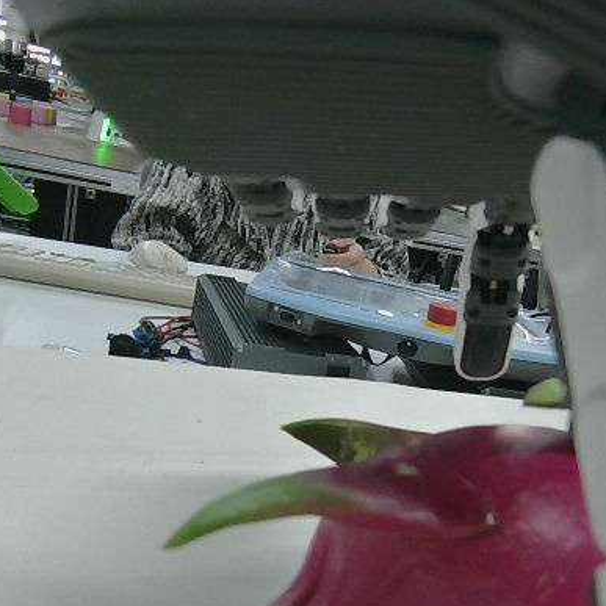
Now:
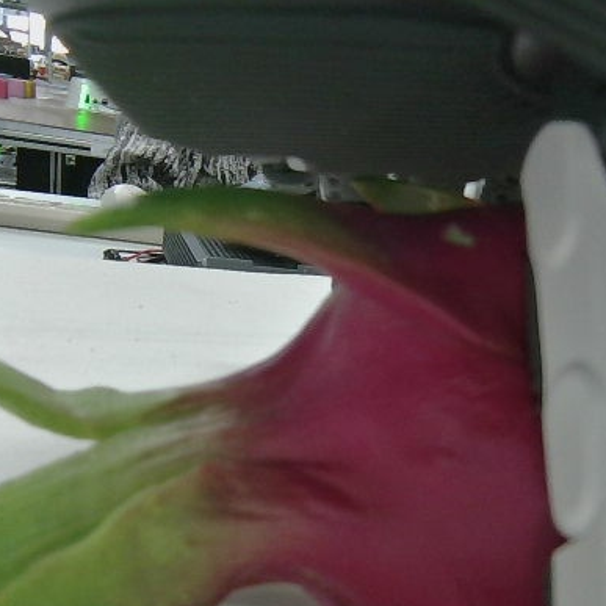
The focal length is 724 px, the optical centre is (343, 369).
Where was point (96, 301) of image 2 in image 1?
[159, 414]
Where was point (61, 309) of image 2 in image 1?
[131, 424]
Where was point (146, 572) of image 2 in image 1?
out of view
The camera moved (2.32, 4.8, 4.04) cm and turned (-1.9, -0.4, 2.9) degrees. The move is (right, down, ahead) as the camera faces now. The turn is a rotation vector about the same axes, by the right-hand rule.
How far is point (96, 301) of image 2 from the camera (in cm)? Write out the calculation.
Match in image 1: (159, 414)
Lens distortion: small
Without the rotation = (159, 414) rotated by (1.9, 0.4, -2.9) degrees = (167, 399)
Disparity in y = 399 - 301 = 98 px
Pixels from centre = 399 - 369 = 30 px
Depth = (focal length · move down - pixels from centre · move ahead) / disparity = (724 · 4.8 - 30 · 4.04) / 98 = (3475.2 - 121.2) / 98 = 3354 / 98 = 34.2 cm
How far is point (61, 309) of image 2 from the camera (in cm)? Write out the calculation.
Match in image 1: (131, 424)
Lens distortion: small
Without the rotation = (131, 424) rotated by (1.9, 0.4, -2.9) degrees = (139, 410)
Disparity in y = 410 - 309 = 101 px
Pixels from centre = 410 - 369 = 41 px
Depth = (focal length · move down - pixels from centre · move ahead) / disparity = (724 · 4.8 - 41 · 4.04) / 101 = (3475.2 - 165.64) / 101 = 3309.56 / 101 = 32.8 cm
